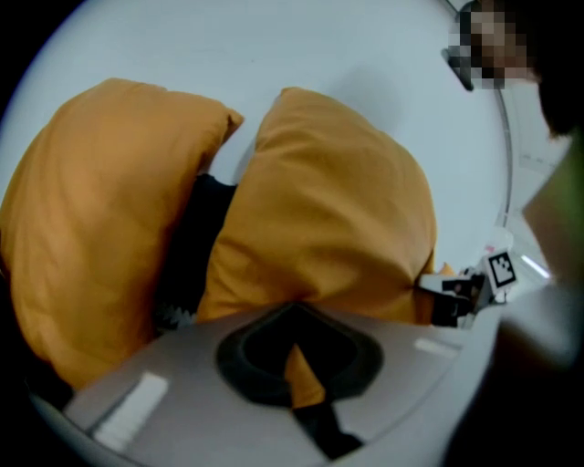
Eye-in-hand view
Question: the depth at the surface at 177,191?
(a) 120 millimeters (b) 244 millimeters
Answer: (a)

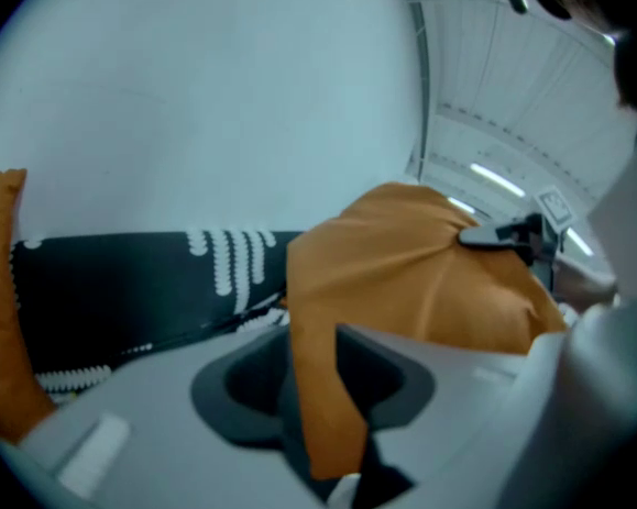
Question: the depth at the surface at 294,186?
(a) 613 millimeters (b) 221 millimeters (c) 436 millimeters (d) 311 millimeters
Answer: (a)

